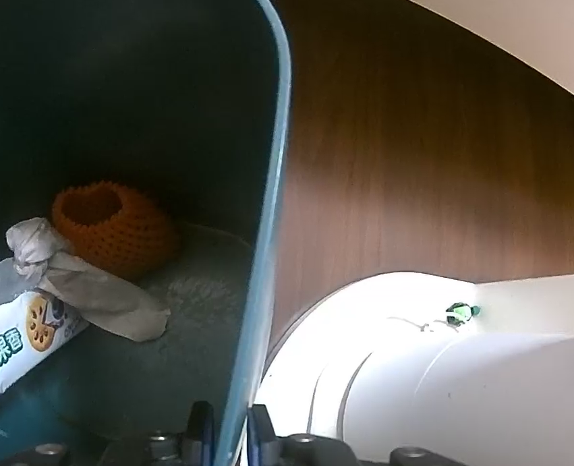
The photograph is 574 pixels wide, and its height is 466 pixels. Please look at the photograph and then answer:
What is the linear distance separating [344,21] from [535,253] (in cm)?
38.5

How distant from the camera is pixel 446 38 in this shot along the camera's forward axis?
58.9 centimetres

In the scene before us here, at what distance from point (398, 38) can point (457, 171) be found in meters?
0.17

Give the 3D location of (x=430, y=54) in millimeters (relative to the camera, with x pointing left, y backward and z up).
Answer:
(-178, -578, 221)

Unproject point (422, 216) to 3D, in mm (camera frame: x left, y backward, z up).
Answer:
(-149, -541, 21)

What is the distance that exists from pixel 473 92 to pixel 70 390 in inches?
22.44

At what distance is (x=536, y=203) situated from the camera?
639mm

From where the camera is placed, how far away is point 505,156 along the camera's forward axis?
0.62 meters

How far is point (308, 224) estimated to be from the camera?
477mm

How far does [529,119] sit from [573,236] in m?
0.18

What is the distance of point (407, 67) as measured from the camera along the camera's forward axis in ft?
1.83

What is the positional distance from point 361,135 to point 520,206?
26.1 cm

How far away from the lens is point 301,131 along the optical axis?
0.49 meters

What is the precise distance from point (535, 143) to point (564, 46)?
13.24 inches

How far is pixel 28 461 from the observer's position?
75 millimetres

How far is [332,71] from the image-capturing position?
51.4 cm

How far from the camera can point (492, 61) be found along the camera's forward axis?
62.1cm

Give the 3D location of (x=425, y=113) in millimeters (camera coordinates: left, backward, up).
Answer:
(-163, -564, 141)
